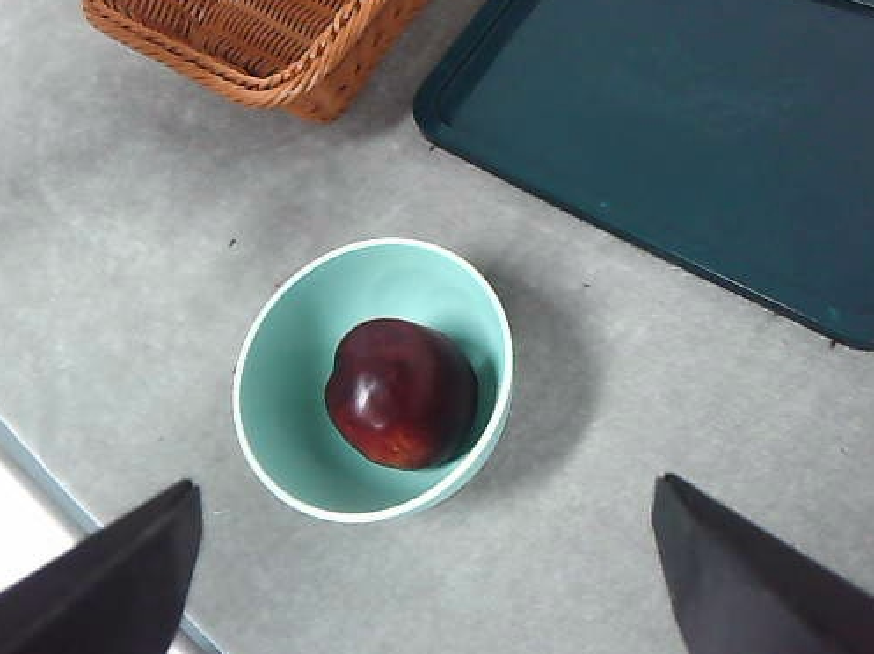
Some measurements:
[request] Tell me the end-effector-frame translation to the tray located at 758,120.
[A] left: 15.3cm, down: 2.2cm and forward: 27.2cm
[B] right: 15.3cm, up: 2.2cm and forward: 27.2cm
[C] right: 15.3cm, down: 2.2cm and forward: 27.2cm
[D] left: 15.3cm, up: 2.2cm and forward: 27.2cm
[reply] B
[request] right shift needed to reach the teal ceramic bowl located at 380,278?
[A] No
[B] Yes
[reply] A
[request] how far till the fingertips are even with the teal ceramic bowl
[A] 23.9cm
[B] 11.6cm
[reply] A
